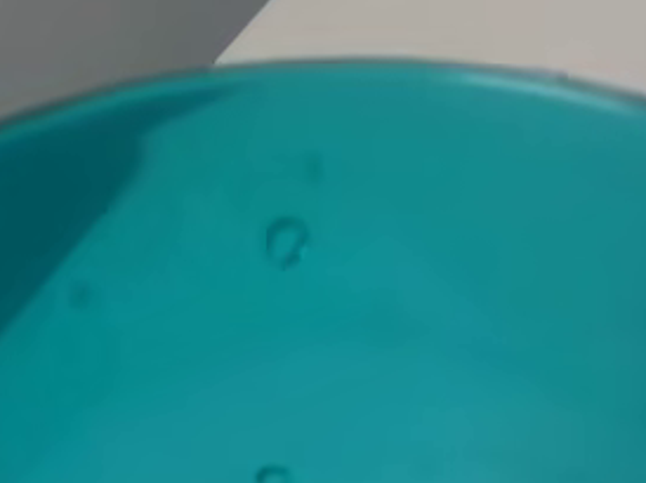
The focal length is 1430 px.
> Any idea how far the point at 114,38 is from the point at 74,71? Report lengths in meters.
My estimate is 0.020 m.
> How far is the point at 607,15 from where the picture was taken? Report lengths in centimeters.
38.6 cm.
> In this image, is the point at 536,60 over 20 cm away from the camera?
yes
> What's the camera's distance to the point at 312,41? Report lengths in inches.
Maybe 16.5 in.
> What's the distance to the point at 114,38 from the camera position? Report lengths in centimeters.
It's about 52.2 cm away.
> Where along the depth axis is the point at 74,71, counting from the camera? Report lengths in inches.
The camera is 20.2 in from the point at 74,71.
